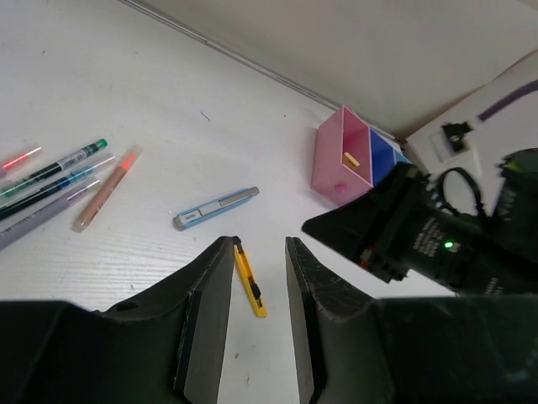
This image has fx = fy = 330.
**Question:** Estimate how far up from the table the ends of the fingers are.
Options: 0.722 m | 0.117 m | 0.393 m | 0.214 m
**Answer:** 0.214 m

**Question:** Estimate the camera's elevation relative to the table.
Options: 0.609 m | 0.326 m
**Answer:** 0.326 m

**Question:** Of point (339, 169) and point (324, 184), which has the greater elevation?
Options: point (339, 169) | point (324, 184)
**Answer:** point (339, 169)

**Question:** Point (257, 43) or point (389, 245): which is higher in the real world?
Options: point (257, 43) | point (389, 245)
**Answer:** point (389, 245)

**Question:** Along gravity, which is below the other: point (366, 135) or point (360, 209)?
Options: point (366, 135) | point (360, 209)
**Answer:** point (366, 135)

